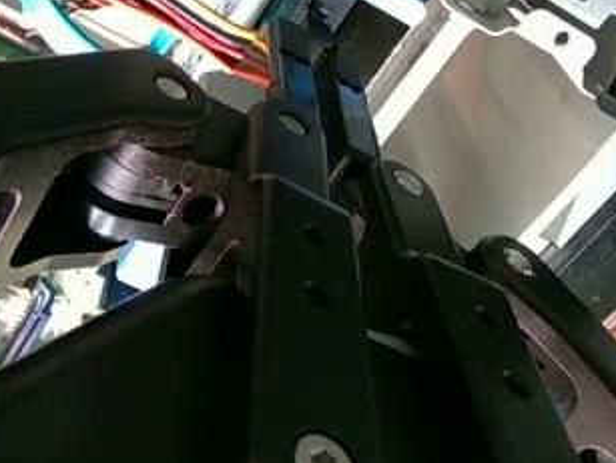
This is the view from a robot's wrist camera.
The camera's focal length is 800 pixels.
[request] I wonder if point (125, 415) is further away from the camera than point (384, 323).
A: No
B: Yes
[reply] A: No
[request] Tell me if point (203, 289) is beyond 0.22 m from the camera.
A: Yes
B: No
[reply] B: No
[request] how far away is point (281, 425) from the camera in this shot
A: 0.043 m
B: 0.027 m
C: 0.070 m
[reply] C: 0.070 m
